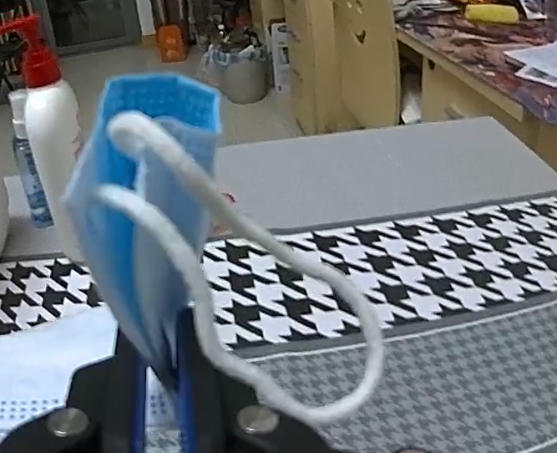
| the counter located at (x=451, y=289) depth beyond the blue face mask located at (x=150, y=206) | 0.28 meters |
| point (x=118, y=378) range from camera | 0.09 meters |
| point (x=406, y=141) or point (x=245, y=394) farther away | Point (x=406, y=141) |
